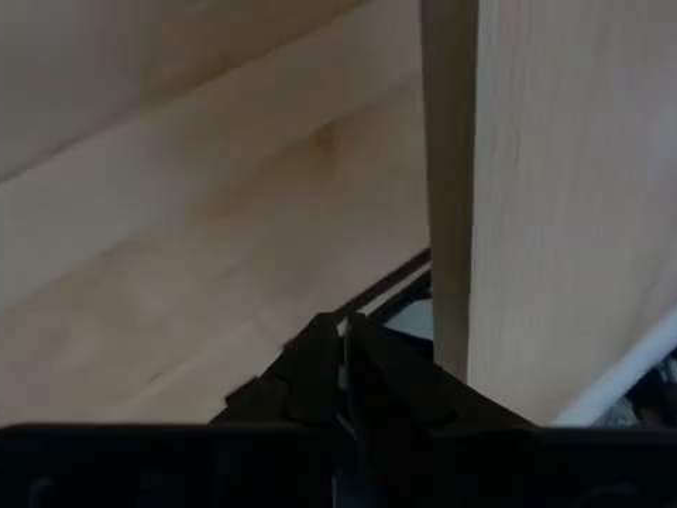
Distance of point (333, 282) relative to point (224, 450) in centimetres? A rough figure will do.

26 cm.

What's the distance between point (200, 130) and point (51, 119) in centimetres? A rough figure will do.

6 cm.

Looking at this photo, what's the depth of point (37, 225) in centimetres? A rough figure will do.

17 cm.

